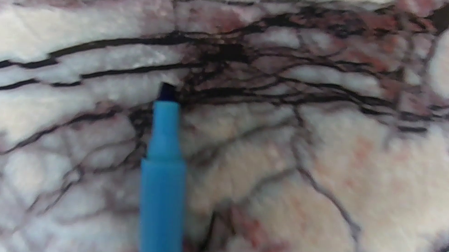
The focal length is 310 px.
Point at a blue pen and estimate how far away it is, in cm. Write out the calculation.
Position in the image: (163, 192)
Edge pixels: (140, 226), (182, 227)
Span in the image = √((182 - 140)² + (227 - 226)²) = 42 px
True span ≈ 1.4 cm
Distance = focal length · true span / span in the image = 310 · 1.4 / 42 = 10.3 cm
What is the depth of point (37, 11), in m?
0.109
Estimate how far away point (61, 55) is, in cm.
10.9
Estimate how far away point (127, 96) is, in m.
0.109
